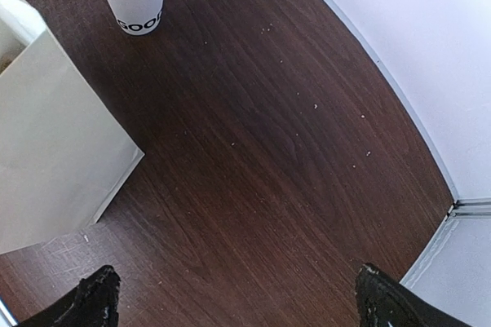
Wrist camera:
How far left or right of the fingertips is the white cup?
(A) 11.9 cm to the left
(B) 11.9 cm to the right
A
the 3d offset from hand to the bag at pixel (51, 156) in hand frame
(A) 9.4 cm to the left, 3.0 cm down and 4.3 cm forward
(B) 9.4 cm to the right, 3.0 cm up and 4.3 cm forward
(C) 9.4 cm to the right, 3.0 cm down and 4.3 cm forward
(D) 9.4 cm to the left, 3.0 cm up and 4.3 cm forward
D
Find the gripper-frame vertical offset from the pointing axis to the white cup.
(A) 11.1 cm up
(B) 11.1 cm down
A
What depth would a depth sensor at the camera report for the white cup?
(A) 15.4 cm
(B) 29.2 cm
B
